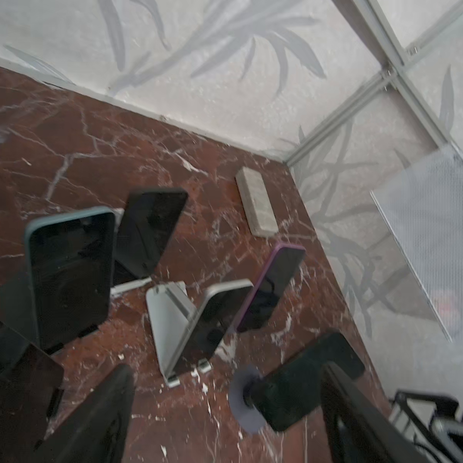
For the TCP to reach the dark phone near (286, 396), what translation is needed in the TCP frame?
Answer:
right by 7.9 centimeters; down by 24.9 centimeters; forward by 15.0 centimeters
Left/right offset of the purple-edged phone near (286, 257) with respect to the end effector?
Answer:
right by 8.4 centimeters
Horizontal alignment with the dark-cased phone near (70, 242) requires moving which way, left or right?
Answer:
left
